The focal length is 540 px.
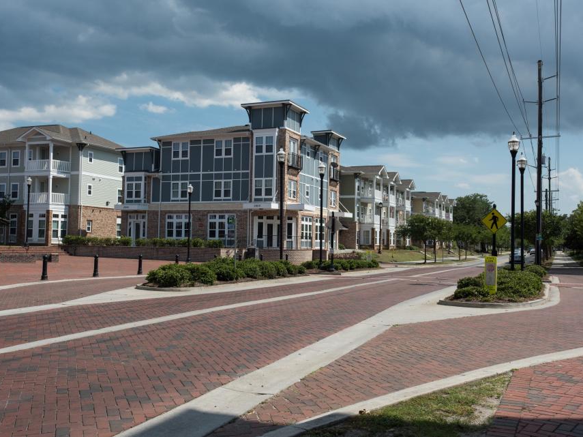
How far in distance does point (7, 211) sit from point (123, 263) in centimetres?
2248

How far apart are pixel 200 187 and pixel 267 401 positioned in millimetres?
42006

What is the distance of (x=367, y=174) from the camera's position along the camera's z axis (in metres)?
65.4

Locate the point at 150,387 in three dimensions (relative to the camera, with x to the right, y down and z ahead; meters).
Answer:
(-1.73, 2.07, 6.59)

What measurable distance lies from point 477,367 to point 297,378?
2.66m

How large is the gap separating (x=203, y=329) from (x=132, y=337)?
148cm

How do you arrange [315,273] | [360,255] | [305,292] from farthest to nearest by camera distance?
[360,255] → [315,273] → [305,292]

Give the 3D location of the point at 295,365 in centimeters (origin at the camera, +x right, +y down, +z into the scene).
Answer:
(6, 217, 796)

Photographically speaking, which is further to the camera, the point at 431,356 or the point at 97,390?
the point at 431,356

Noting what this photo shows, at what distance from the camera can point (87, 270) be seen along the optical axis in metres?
28.3

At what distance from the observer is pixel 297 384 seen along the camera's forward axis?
6.86 metres

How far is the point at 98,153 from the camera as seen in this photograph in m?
52.2

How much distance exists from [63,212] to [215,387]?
1854 inches

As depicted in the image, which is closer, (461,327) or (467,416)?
(467,416)

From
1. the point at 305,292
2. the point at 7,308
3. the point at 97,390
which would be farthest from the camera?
the point at 305,292

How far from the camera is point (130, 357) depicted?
8.16 meters

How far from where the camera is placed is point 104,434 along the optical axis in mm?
5053

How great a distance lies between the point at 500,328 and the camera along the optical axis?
37.2 ft

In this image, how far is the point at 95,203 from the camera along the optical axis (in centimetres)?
5135

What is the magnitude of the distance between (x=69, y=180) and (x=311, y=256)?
2426 cm

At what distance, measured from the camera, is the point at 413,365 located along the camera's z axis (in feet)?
26.0

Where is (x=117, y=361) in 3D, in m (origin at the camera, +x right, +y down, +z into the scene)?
(-2.55, 2.10, 7.87)

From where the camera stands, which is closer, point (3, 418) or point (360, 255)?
point (3, 418)
